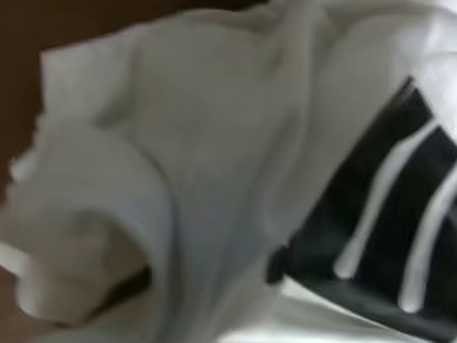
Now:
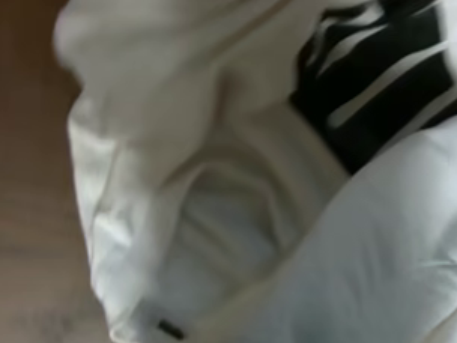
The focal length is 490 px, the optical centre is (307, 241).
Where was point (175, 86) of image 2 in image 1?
[77, 282]
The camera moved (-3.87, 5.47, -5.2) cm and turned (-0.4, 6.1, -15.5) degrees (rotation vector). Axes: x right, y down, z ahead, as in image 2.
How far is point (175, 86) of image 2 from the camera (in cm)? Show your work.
Match in image 1: (77, 282)
Lens distortion: small
With the camera's turn undone = (77, 282) rotated by (0.4, -6.1, 15.5) degrees = (8, 207)
Shift in x = 8 - 175 = -167 px
Pixels from centre = 8 - 307 = -299 px
Depth = (focal length * move right - pixels from centre * move ahead) / shift = (490 * (-3.87) - (-299) * (-5.2)) / (-167) = (-1896.3 - 1554.8) / (-167) = -3451.1 / (-167) = 20.7 cm
